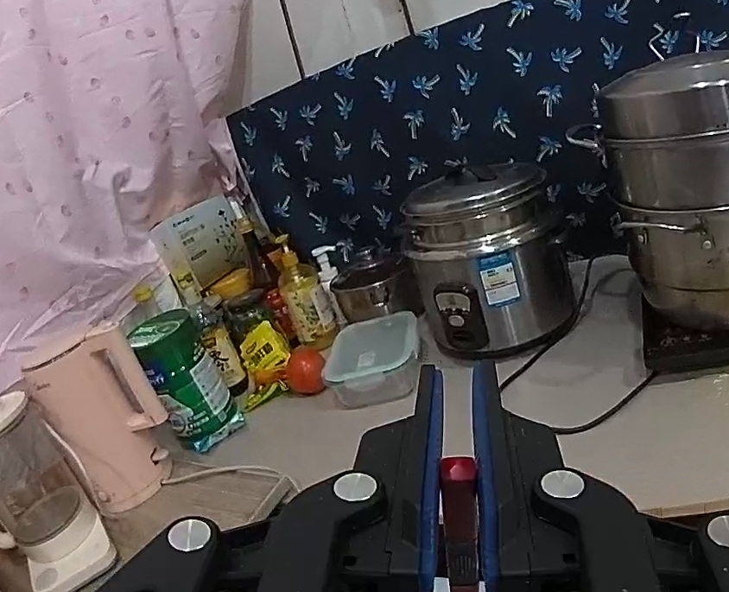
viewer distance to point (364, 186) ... 113 cm
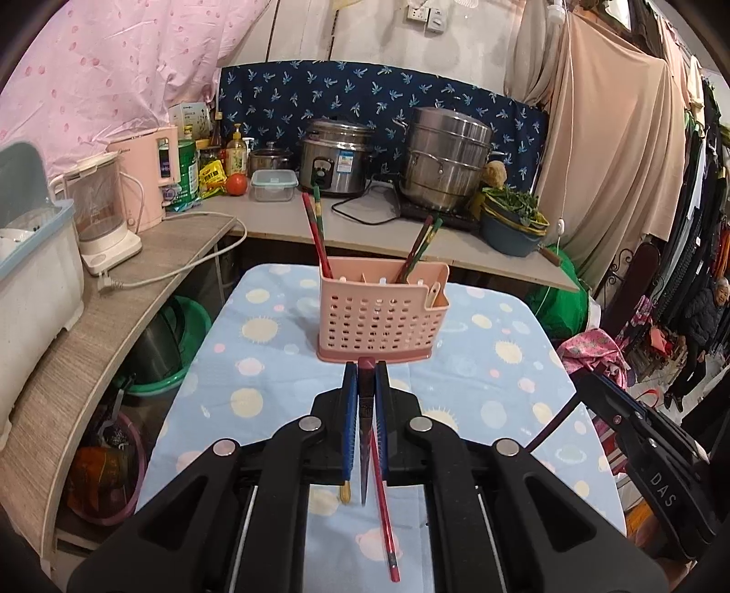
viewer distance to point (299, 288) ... 56 cm
